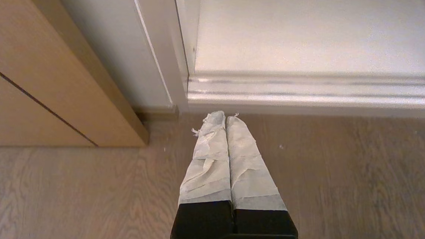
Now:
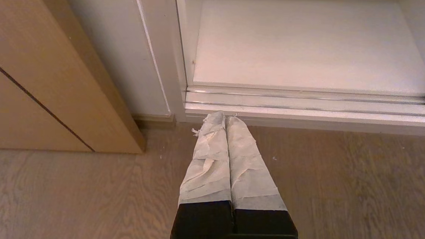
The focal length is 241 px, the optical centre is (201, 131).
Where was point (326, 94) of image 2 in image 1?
[333, 78]
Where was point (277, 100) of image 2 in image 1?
[282, 86]
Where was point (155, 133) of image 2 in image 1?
[158, 125]
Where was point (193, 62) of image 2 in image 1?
[194, 50]
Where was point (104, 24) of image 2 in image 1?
[97, 14]
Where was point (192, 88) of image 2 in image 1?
[194, 77]
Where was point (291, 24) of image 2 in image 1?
[296, 5]
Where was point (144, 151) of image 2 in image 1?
[147, 144]
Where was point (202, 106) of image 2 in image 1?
[206, 95]
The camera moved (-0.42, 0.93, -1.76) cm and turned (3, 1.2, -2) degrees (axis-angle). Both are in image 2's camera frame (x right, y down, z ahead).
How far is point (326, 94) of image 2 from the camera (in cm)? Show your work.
Same point in image 1: (333, 78)
Lens distortion: small
With the camera's turn undone = (333, 78) rotated by (-3, -1.2, 2) degrees = (327, 96)
Disparity in y = 96 - 94 = 2 px, too small to triangulate
Estimated depth: about 77.4 cm
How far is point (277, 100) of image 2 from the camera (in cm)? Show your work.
Same point in image 1: (282, 86)
Lens distortion: small
With the camera's turn undone = (282, 86) rotated by (-3, -1.2, 2) degrees = (277, 102)
Disparity in y = 102 - 100 = 2 px, too small to triangulate
Estimated depth: about 76.8 cm
